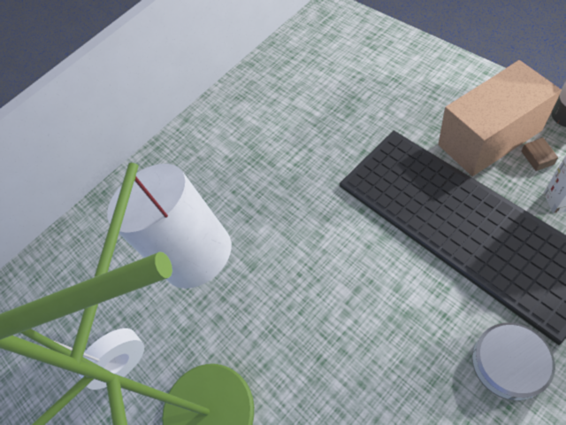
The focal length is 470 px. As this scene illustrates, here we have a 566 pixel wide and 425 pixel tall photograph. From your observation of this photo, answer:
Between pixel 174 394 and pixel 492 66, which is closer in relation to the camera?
pixel 174 394

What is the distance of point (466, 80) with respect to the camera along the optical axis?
791 mm

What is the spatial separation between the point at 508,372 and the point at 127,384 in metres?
0.414

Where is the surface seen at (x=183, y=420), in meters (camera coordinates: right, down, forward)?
(-0.126, 0.262, 0.593)

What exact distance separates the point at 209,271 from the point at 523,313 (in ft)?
1.282

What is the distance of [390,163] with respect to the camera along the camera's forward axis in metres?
0.718

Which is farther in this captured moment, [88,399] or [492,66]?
[492,66]

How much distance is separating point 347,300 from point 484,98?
340mm

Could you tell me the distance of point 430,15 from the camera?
75.83 inches

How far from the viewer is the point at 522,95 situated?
64.8 cm

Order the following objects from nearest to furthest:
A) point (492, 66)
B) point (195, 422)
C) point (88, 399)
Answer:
1. point (195, 422)
2. point (88, 399)
3. point (492, 66)

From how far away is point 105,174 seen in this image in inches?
32.40

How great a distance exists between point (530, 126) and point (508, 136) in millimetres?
44

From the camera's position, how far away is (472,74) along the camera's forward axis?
79.4cm

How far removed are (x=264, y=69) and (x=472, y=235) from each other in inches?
19.11

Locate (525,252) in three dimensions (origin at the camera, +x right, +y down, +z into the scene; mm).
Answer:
(319, 53, 616)

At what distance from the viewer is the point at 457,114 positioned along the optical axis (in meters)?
0.651

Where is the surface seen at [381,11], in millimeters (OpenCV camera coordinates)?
(418, -853, 1988)

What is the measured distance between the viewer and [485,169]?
704mm

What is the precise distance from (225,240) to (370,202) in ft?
0.816

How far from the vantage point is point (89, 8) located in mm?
2365

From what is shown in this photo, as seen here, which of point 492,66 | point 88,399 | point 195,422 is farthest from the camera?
point 492,66

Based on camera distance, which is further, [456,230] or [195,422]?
[456,230]
